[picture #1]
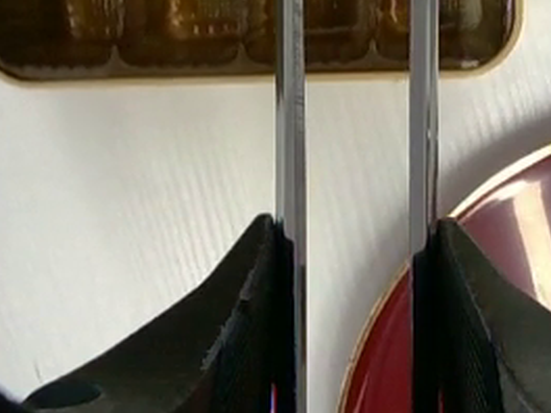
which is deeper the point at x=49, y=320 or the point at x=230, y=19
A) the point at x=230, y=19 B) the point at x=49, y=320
B)
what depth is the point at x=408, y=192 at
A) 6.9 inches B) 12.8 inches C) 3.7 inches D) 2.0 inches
B)
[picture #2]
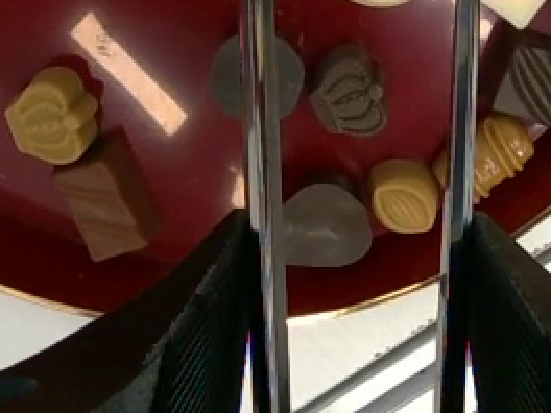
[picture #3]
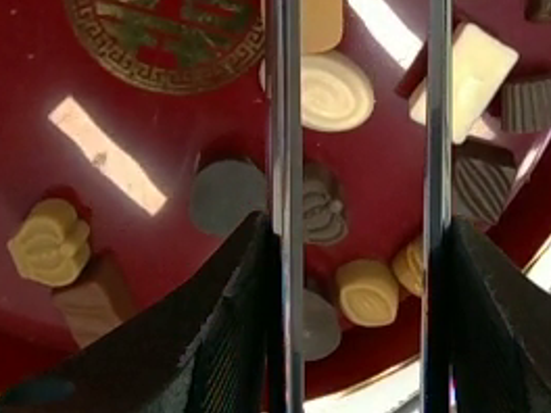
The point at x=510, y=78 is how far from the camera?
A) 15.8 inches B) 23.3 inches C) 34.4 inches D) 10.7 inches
D)
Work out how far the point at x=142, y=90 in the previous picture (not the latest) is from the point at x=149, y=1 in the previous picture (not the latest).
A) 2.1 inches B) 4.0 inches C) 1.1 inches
C)
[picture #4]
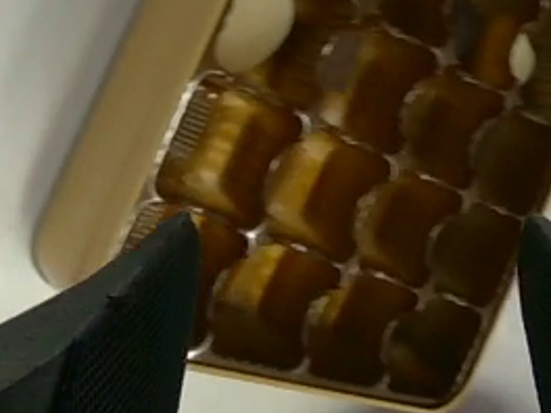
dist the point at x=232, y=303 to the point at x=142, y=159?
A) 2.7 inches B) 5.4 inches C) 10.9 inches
A)
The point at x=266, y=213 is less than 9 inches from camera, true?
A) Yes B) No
B)
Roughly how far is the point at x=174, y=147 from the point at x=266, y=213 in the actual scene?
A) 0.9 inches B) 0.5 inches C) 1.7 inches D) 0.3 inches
C)
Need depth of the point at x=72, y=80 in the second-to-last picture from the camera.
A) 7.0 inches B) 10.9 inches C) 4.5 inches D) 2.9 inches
B)
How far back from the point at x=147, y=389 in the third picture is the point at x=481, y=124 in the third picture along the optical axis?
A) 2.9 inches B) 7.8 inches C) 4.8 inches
B)
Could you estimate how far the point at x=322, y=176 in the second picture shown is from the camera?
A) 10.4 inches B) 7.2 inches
A)
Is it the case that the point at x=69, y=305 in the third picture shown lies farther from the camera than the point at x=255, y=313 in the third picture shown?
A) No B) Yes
B)
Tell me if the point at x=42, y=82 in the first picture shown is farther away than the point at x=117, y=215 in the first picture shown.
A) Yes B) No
B)
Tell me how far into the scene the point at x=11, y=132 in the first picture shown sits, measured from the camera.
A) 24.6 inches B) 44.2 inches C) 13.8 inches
C)
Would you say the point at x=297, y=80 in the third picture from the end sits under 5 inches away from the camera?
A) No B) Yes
A)
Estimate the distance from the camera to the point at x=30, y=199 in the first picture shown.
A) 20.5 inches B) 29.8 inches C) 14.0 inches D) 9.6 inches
C)
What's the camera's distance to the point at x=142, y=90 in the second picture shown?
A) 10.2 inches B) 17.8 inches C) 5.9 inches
A)
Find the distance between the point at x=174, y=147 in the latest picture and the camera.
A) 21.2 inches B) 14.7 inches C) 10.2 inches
C)
